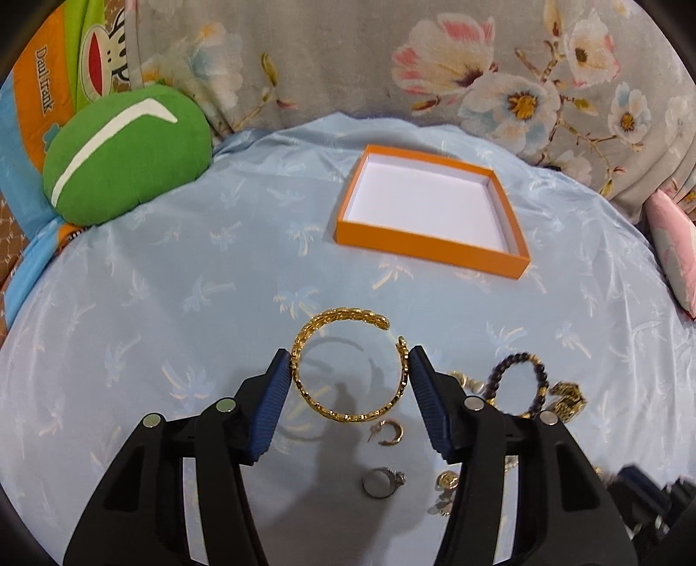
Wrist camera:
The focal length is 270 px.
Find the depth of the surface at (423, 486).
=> 11.9 cm
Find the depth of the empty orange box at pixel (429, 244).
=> 24.6 cm
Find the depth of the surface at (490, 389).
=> 16.3 cm
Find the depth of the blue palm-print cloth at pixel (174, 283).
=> 21.7 cm
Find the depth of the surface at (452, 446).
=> 6.2 cm
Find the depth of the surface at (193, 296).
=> 21.0 cm
